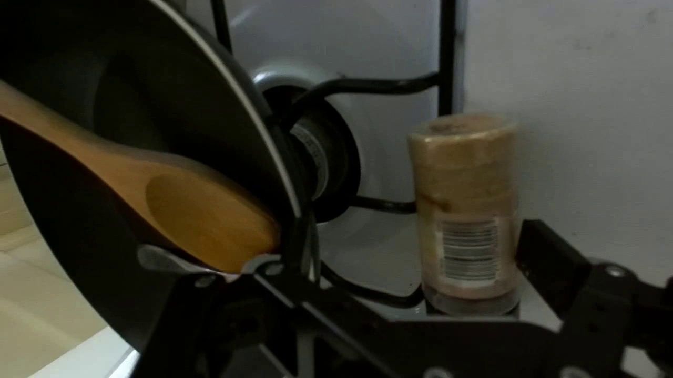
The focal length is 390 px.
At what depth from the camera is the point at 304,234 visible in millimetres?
142

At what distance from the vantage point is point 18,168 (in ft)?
0.883

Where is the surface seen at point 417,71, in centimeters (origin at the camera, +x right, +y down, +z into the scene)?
(4.0, -6.2, 19.9)

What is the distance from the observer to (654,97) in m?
0.153

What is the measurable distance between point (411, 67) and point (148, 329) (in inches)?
10.25

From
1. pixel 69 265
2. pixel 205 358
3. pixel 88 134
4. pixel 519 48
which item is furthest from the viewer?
pixel 69 265

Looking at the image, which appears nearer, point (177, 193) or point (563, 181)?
point (563, 181)

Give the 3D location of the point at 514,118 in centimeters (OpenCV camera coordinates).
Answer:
(8.2, -3.4, 18.1)

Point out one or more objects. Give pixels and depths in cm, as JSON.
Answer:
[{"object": "black frying pan", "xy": [131, 100], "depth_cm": 24.1}, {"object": "metal spoon", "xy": [163, 260], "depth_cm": 28.5}, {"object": "wooden spoon", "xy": [210, 214], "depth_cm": 21.2}, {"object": "barcode label", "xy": [470, 251], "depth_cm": 16.5}]

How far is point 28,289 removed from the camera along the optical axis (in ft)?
2.904

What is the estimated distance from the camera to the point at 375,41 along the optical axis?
0.205m

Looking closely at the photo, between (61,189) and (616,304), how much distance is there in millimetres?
326

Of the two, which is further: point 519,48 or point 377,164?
point 377,164

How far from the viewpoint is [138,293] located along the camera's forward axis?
0.294 metres

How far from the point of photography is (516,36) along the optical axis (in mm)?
171

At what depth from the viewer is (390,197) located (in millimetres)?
230

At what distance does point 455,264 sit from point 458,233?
0.050 ft
